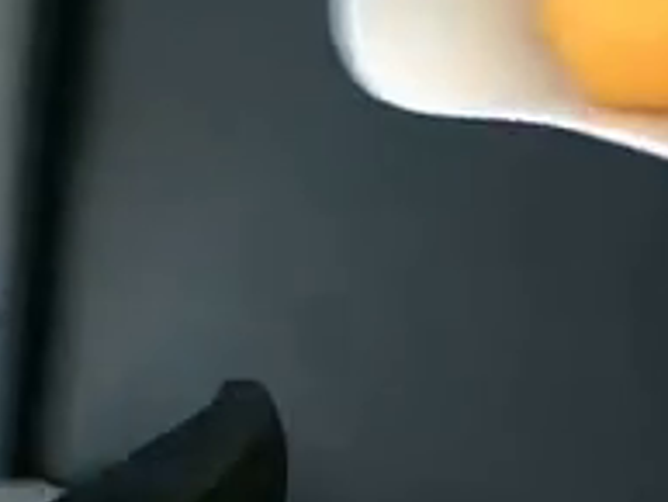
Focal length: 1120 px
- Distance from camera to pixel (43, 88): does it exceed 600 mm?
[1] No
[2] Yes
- 1
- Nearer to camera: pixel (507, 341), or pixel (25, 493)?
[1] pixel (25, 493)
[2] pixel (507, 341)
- 2
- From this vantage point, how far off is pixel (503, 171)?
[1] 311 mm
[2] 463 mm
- 1
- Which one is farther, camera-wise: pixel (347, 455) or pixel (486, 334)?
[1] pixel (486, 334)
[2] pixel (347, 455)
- 2
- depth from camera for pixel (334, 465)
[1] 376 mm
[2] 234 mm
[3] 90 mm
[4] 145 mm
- 1
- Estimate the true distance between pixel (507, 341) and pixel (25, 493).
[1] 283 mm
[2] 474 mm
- 1
